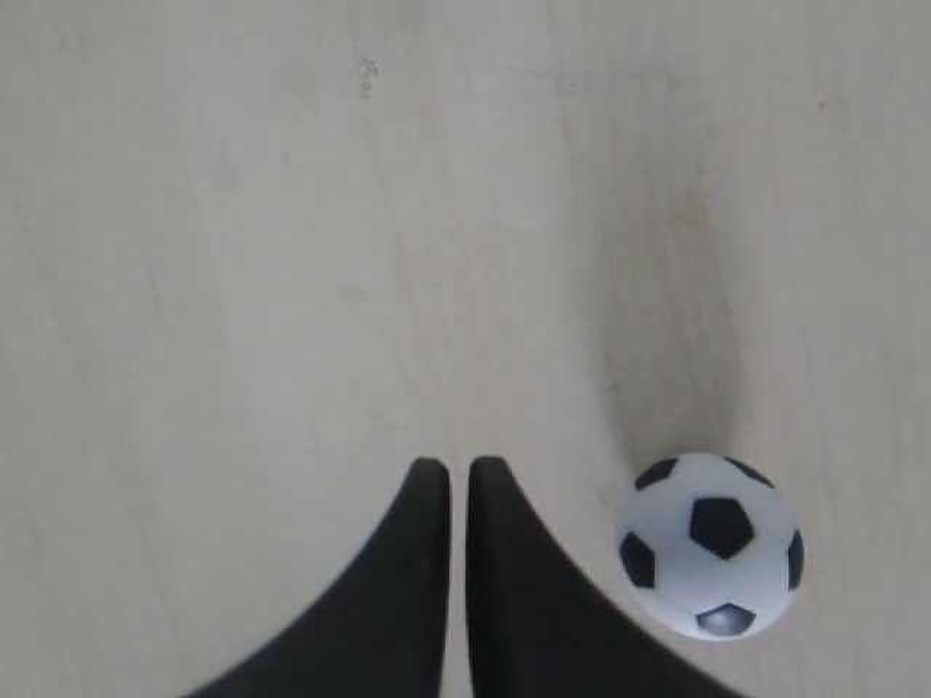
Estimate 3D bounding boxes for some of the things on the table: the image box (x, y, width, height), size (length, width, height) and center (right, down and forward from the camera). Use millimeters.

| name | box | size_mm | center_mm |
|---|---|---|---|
| black and white ball | [618, 454, 186, 187] | [31, 29, 34] | [46, 35, 145] |

